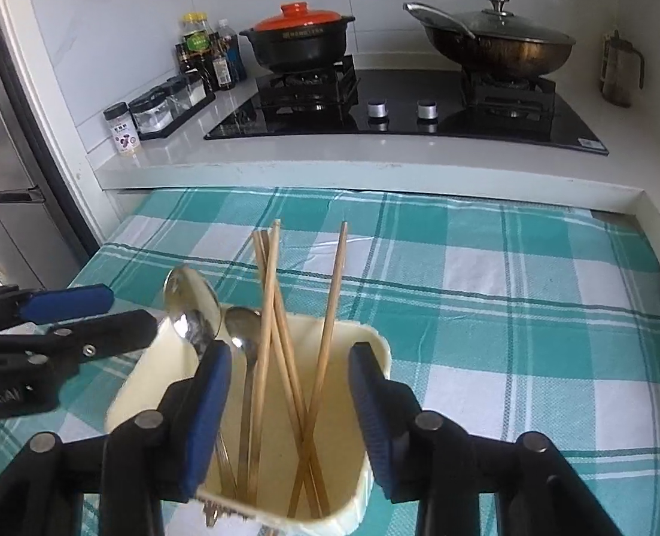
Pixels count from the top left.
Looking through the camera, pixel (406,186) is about 521 mm away.
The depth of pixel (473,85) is 606 mm.
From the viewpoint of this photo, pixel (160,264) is 489 mm away.
